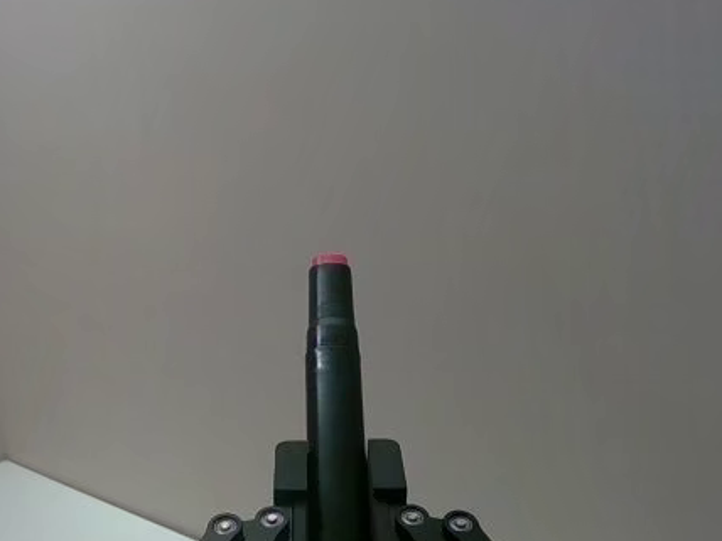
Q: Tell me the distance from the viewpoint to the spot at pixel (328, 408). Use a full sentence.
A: The camera is separated from the spot at pixel (328, 408) by 167 millimetres.
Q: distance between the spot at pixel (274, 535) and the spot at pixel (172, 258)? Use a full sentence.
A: A string stretched from the spot at pixel (274, 535) to the spot at pixel (172, 258) would measure 377 millimetres.
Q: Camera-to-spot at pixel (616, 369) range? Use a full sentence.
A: From the lens, the spot at pixel (616, 369) is about 295 millimetres away.
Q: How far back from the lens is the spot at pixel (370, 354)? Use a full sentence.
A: The distance from the camera to the spot at pixel (370, 354) is 384 millimetres.
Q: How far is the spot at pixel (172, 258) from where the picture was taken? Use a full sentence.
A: From where the picture was taken, the spot at pixel (172, 258) is about 490 millimetres away.
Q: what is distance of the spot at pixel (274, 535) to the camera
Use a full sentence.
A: The z-distance from the camera to the spot at pixel (274, 535) is 140 millimetres.
